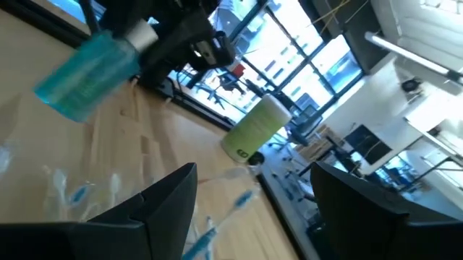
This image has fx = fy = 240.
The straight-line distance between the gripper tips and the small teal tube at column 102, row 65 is 5.3 inches.
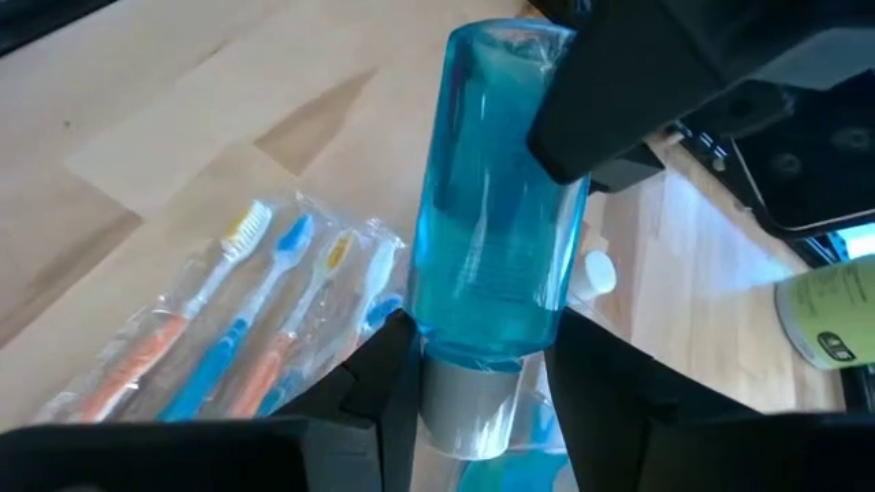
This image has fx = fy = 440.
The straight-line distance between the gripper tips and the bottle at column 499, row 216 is 1.4 inches.
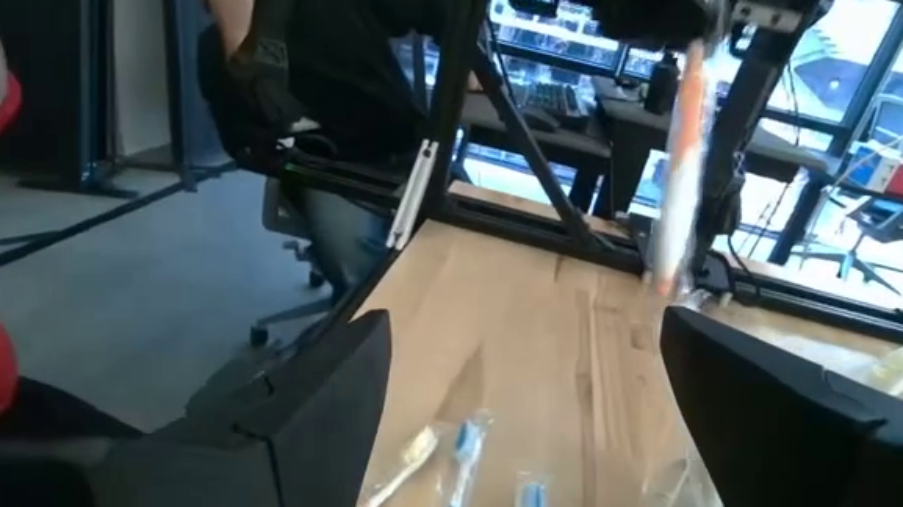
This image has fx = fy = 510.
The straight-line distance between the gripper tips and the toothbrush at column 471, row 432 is 11.2 inches.
